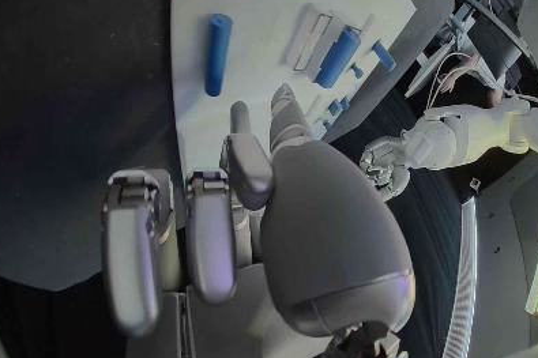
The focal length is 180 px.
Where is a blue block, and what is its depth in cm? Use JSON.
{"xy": [219, 25], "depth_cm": 9.2}
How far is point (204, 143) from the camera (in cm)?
19.6
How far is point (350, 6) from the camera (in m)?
0.161
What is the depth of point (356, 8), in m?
0.169
